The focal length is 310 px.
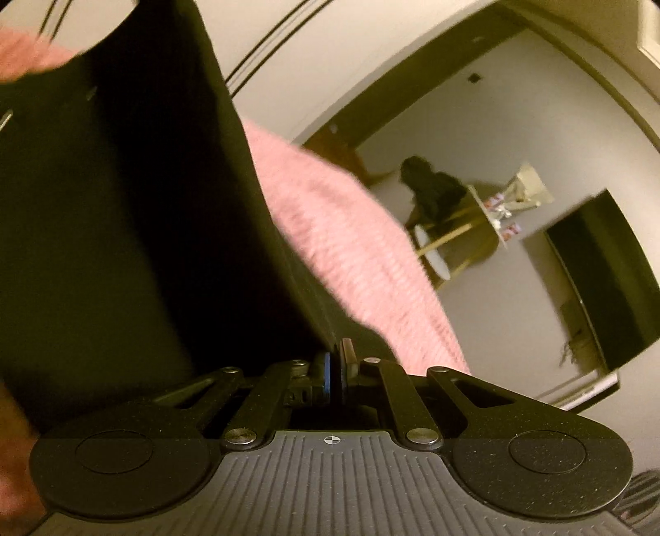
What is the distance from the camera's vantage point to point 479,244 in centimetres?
179.9

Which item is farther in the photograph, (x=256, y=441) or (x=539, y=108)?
(x=539, y=108)

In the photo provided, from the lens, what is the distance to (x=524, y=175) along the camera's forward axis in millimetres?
1452

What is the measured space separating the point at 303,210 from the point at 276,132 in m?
1.050

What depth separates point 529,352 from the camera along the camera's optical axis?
62.92 inches

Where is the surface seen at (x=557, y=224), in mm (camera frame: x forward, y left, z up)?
(1481, -1369, 309)

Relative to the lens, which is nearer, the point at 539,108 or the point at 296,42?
the point at 296,42

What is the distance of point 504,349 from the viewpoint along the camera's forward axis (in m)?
1.708

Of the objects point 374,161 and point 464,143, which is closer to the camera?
point 464,143

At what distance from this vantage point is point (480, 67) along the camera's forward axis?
6.153 feet

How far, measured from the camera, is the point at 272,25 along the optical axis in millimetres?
815

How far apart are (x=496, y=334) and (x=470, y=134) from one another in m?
1.436

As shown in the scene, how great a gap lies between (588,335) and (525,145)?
1.319 m

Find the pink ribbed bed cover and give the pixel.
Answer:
[355, 256]

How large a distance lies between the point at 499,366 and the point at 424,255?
0.891 m

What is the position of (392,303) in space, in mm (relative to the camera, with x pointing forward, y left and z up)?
(511, -102, -47)

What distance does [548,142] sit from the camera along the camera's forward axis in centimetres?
156.9

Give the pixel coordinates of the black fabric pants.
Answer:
(124, 215)

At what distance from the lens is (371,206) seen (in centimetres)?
68.0
